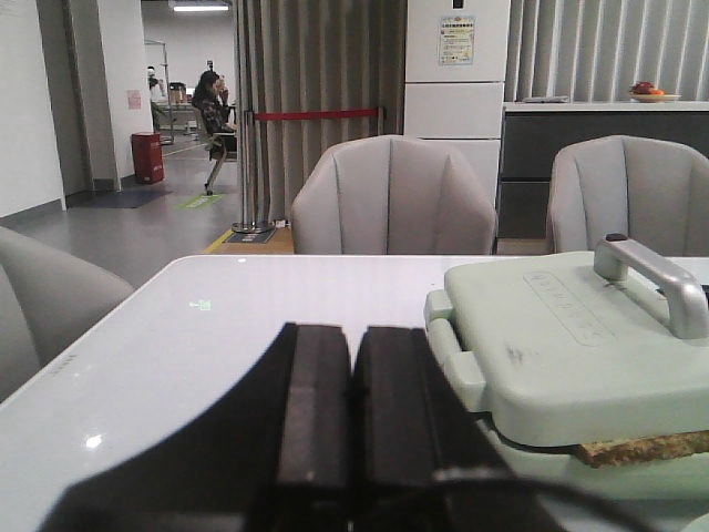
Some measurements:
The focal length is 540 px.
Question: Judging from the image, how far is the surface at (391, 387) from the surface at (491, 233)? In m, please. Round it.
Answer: 1.22 metres

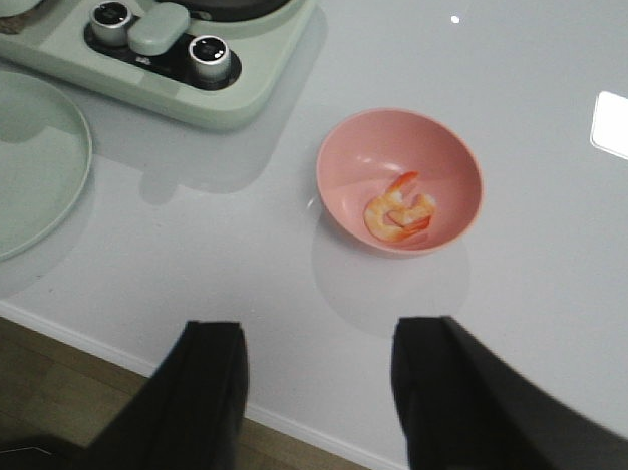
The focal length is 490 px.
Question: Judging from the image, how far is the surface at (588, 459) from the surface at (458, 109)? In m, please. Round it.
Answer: 0.47 metres

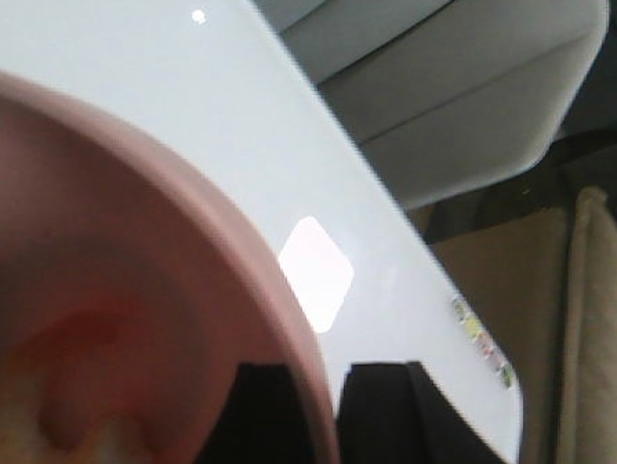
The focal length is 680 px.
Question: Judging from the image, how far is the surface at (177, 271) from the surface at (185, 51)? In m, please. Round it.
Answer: 0.38 metres

